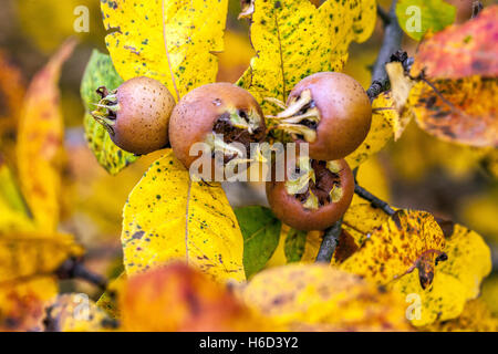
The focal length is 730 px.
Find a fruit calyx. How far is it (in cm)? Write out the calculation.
Location: (236, 134)
Opposite edges: (213, 153), (259, 115)
Apparent span = √((259 − 213)² + (153 − 115)²) = 60 px
Real span ≈ 2.1 cm
Distance from the camera = focal length × real span / apparent span = 730 × 2.1 / 60 = 25.6 cm
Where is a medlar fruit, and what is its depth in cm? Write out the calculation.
Location: (327, 115)
Opposite edges: (275, 116), (371, 118)
Apparent span = √((371 − 275)² + (118 − 116)²) = 96 px
Real span ≈ 3.3 cm
Distance from the camera = focal length × real span / apparent span = 730 × 3.3 / 96 = 25.1 cm
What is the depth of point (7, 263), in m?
0.344
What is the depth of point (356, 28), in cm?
32.4
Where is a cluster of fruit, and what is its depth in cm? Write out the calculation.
Location: (246, 125)
Opposite edges: (97, 105), (354, 149)
Apparent span = √((354 − 97)² + (149 − 105)²) = 261 px
Real span ≈ 9.2 cm
Distance from the camera = focal length × real span / apparent span = 730 × 9.2 / 261 = 25.7 cm
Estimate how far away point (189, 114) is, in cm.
25.2
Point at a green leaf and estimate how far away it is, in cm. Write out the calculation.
Location: (92, 127)
Opposite edges: (93, 51), (111, 174)
Apparent span = √((111 − 93)² + (174 − 51)²) = 124 px
Real span ≈ 5.7 cm
Distance from the camera = focal length × real span / apparent span = 730 × 5.7 / 124 = 33.6 cm
